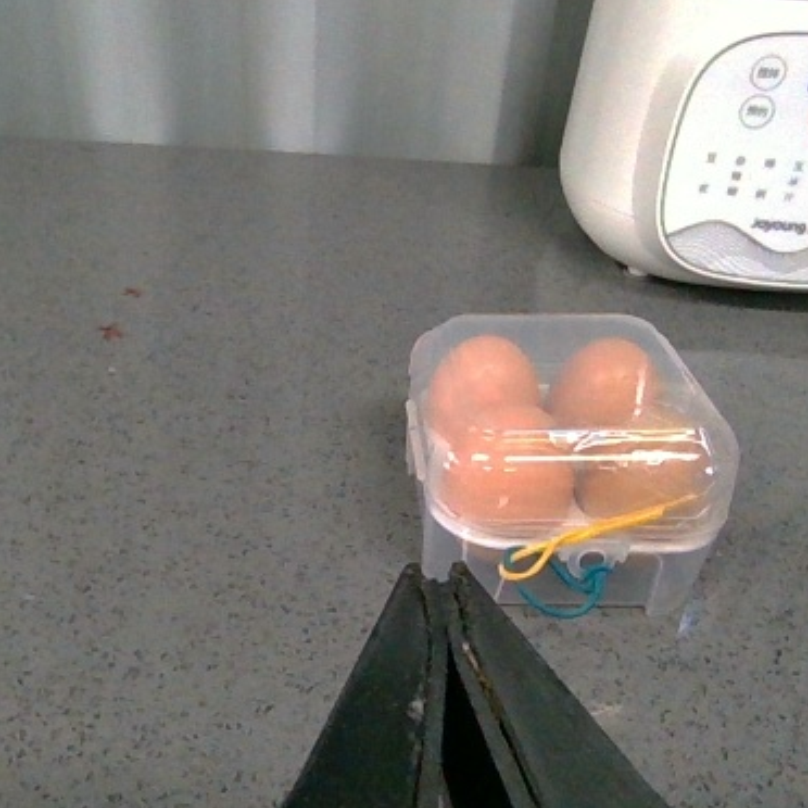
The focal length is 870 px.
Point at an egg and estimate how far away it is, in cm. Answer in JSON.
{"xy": [507, 476], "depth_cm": 26.7}
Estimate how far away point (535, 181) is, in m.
0.730
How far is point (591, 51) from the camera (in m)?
0.527
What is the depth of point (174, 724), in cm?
24.0
